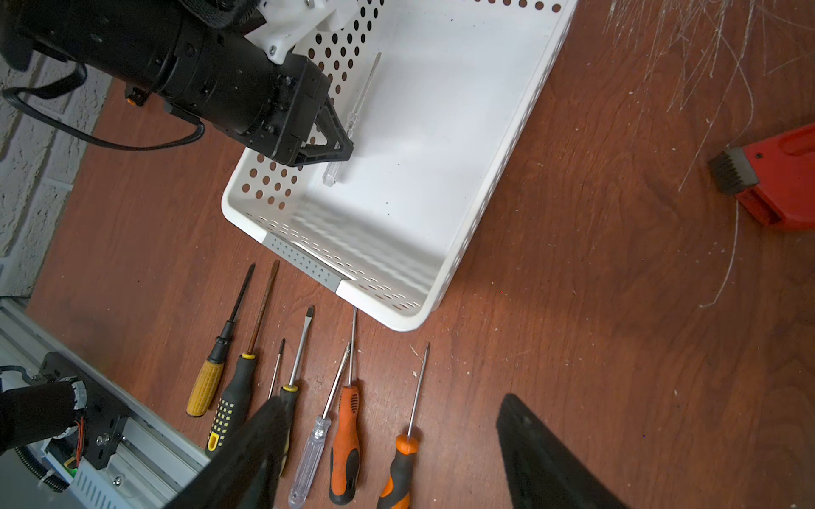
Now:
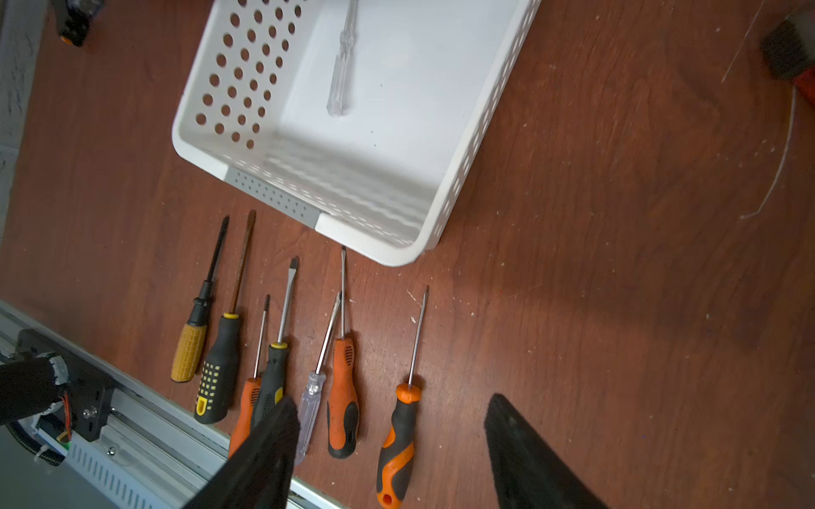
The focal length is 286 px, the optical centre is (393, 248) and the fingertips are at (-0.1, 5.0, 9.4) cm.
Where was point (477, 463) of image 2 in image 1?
out of view
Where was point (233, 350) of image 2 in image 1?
[247, 389]
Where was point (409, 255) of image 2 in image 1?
[415, 323]
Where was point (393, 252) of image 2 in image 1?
[401, 319]
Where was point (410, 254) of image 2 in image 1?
[415, 322]
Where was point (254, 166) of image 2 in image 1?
[284, 226]
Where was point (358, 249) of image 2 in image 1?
[371, 313]
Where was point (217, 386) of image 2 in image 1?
[229, 423]
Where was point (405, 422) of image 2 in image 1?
[403, 472]
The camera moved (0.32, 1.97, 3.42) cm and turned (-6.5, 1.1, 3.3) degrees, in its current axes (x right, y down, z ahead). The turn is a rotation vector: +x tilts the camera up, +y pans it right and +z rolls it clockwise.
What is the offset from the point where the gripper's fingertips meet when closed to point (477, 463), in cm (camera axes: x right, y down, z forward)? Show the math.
Same point in image 1: out of view, so can't triangulate
Depth ~ 20.9 cm
Right of the camera ~ 6.2 cm
Down from the camera ~ 14.8 cm
Offset = (right, down, depth) - fingertips = (6.2, 14.8, 20.9) - (-0.1, 5.0, 9.4) = (6.3, 9.8, 11.5) cm
Between the fingers? no
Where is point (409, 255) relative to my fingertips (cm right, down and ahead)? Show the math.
Same point in image 1: (415, 323)
Lens distortion: small, but non-square pixels can throw off triangulation
Depth ~ 14.8 cm
Right of the camera = (x - centre x) * depth / focal length = (409 - 393) * 14.8 / 286 = 0.8 cm
Down from the camera = (y - centre y) * depth / focal length = (255 - 248) * 14.8 / 286 = 0.4 cm
Offset = (right, down, depth) - fingertips = (0.8, 0.4, 14.8) - (-0.1, 5.0, 9.4) = (0.9, -4.6, 5.4) cm
Between the fingers? no
